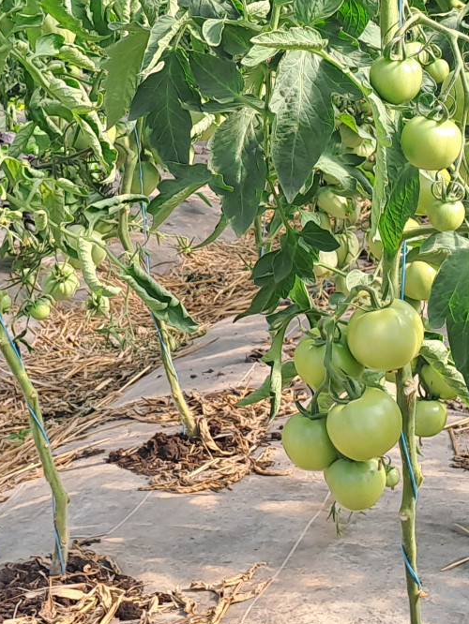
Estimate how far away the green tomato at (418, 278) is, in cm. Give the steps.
Edges: (420, 260), (420, 302)
True span ≈ 5.2 cm
Span in the image = 302 − 260 = 42 px
Focal length ≈ 1070 px
Distance from the camera = focal length × true span ÷ span in the image = 1070 × 5.2 ÷ 42 = 132.5 cm
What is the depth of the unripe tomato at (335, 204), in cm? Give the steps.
Edges: (316, 197), (359, 215)
True span ≈ 7.0 cm
Span in the image = √((359 − 316)² + (215 − 197)²) = 47 px
Distance from the camera = focal length × true span ÷ span in the image = 1070 × 7.0 ÷ 47 = 159.4 cm
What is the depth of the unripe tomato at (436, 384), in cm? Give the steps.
Edges: (423, 365), (454, 399)
True span ≈ 5.9 cm
Span in the image = √((454 − 423)² + (399 − 365)²) = 46 px
Distance from the camera = focal length × true span ÷ span in the image = 1070 × 5.9 ÷ 46 = 137.2 cm
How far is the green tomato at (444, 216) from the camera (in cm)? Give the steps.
Edges: (427, 215), (465, 215)
True span ≈ 4.0 cm
Span in the image = 465 − 427 = 38 px
Distance from the camera = focal length × true span ÷ span in the image = 1070 × 4.0 ÷ 38 = 112.6 cm
